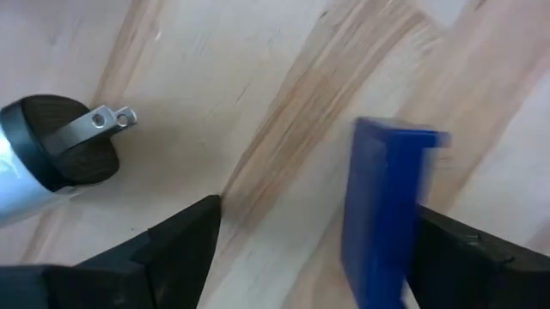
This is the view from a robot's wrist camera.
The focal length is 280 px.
in-hand camera vertical offset from the tool axis to the small blue-purple block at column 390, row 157 (centimetres; count down as positive): -2.8
